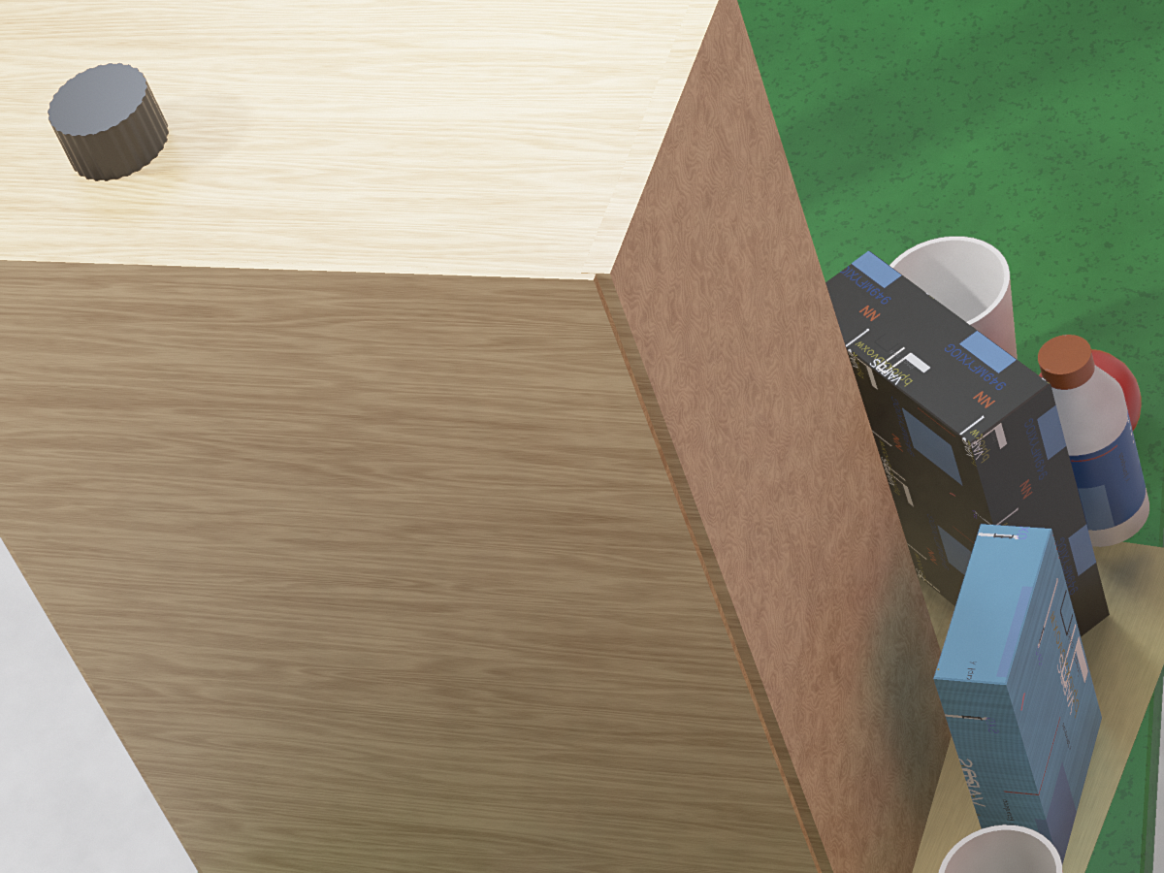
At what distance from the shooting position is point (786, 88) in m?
2.417

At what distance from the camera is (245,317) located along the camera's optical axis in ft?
5.295

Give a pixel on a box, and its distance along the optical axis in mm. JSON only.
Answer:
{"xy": [1018, 686], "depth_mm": 1835}

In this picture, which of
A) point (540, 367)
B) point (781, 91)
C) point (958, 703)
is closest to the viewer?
point (540, 367)

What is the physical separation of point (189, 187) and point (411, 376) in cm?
13.6

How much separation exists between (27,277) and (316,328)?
142mm

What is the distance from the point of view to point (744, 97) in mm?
1659

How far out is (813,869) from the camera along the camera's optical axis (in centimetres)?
182.8

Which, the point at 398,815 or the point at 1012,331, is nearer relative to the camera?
the point at 398,815

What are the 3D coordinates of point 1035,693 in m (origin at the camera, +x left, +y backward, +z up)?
(-0.236, -1.864, -0.134)

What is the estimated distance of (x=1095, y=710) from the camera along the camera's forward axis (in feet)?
6.485

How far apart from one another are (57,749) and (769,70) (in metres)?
1.000

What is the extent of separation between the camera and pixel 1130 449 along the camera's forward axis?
203.6cm

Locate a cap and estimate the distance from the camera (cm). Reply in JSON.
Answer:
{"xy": [108, 121], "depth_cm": 163.5}

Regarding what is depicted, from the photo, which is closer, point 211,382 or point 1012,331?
point 211,382

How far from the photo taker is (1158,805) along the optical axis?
2.720 metres

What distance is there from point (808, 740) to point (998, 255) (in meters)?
0.437

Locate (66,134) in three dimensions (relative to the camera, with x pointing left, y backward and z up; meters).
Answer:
(0.236, -1.637, 0.138)

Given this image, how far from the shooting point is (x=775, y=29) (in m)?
2.461
